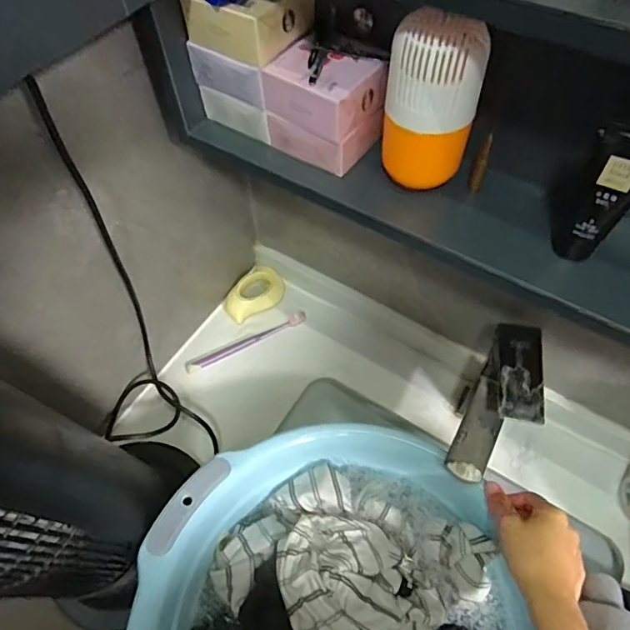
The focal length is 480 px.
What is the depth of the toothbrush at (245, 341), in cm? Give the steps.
Edges: (186, 369), (305, 315)
Physical span across the view ≈ 19.7 cm
Apparent span = √((305 − 186)² + (369 − 315)²) = 131 px
Distance = focal length × physical span / apparent span = 480 × 19.7 / 131 = 72.2 cm
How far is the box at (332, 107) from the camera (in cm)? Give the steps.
Edges: (309, 37), (309, 164)
Physical span across the view ≈ 10.7 cm
Apparent span = 164 − 37 = 127 px
Distance = focal length × physical span / apparent span = 480 × 10.7 / 127 = 40.4 cm
